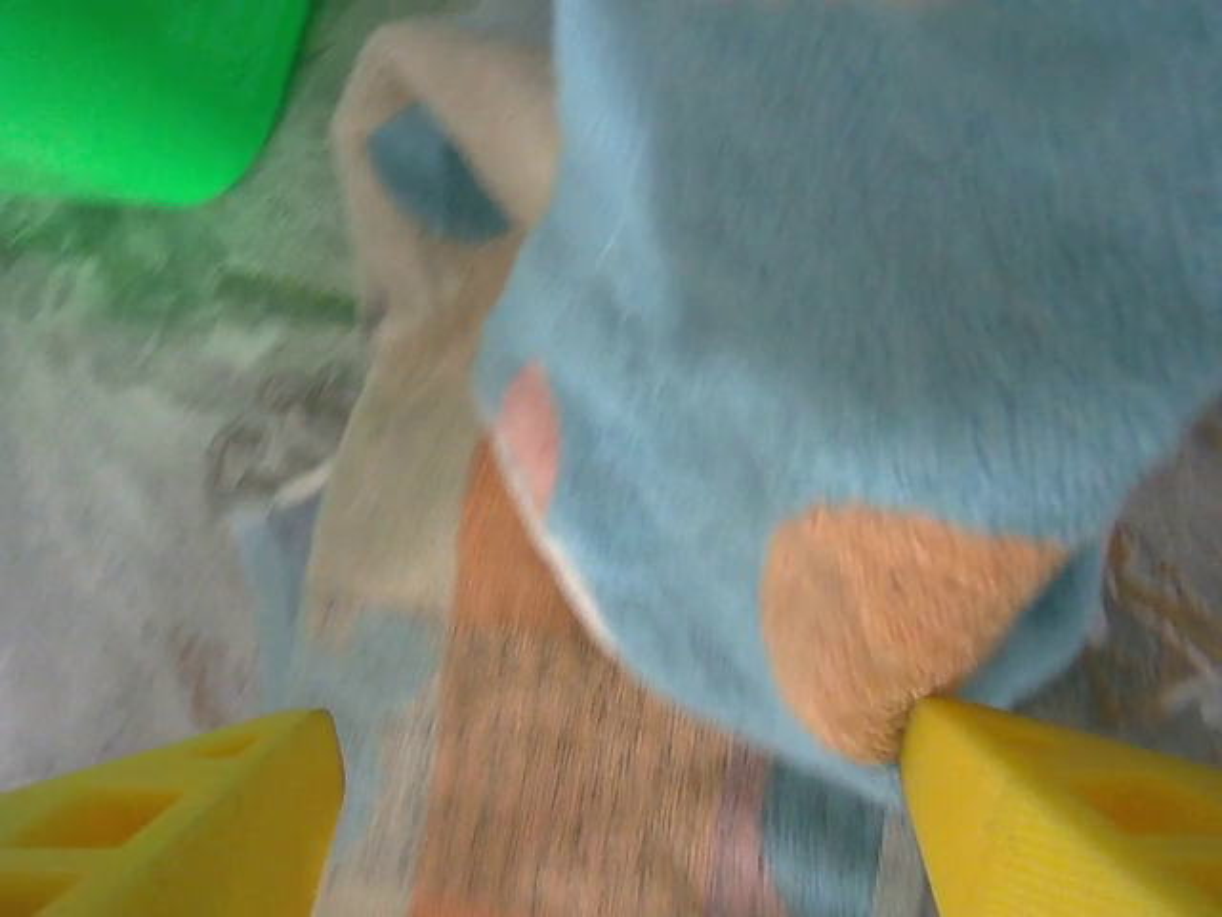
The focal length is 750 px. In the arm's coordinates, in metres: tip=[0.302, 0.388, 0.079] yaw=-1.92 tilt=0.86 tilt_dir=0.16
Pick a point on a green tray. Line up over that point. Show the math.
Green tray: at (134, 86)
Going straight down, the gripper lands at: (763, 718)
Gap right in the image ≈ -0.143 m
Gap up in the image ≈ 0.163 m
Image right, in the arm's axes = (cos(yaw), sin(yaw)) = (cos(-1.92), sin(-1.92)) = (-0.342, -0.940)
Image up, in the arm's axes = (-sin(yaw), cos(yaw)) = (0.940, -0.342)
Move = gap right × image right + gap up × image up = -0.143 × (-0.342, -0.940) + 0.163 × (0.940, -0.342) = (0.202, 0.079) m
Goal = tip + move = (0.302, 0.388) + (0.202, 0.079) = (0.504, 0.467) m
Length of the move = √(0.202² + 0.079²) = 0.217 m
Lined up before the move (within 0.02 m)? 0.217 ≥ 0.02, so no
